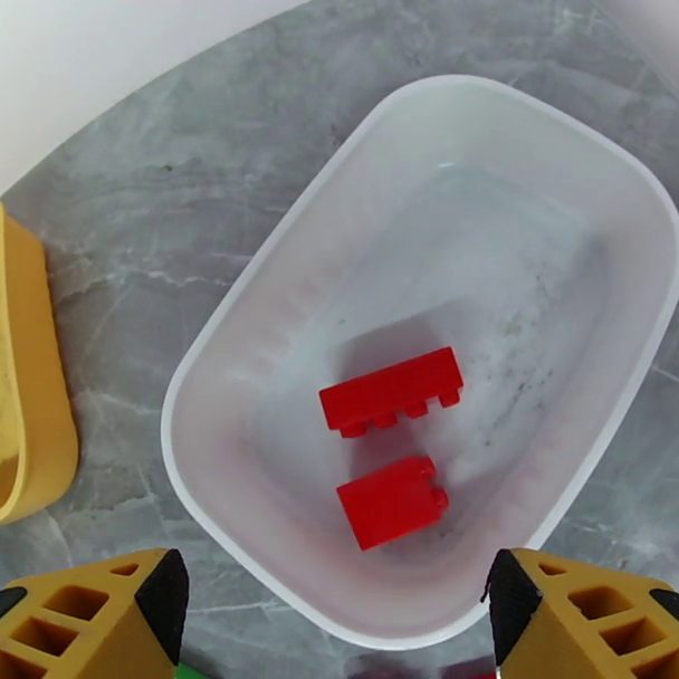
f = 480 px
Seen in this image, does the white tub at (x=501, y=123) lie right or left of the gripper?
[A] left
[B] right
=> [B] right
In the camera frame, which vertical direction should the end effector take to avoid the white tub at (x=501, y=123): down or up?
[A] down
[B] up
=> [A] down
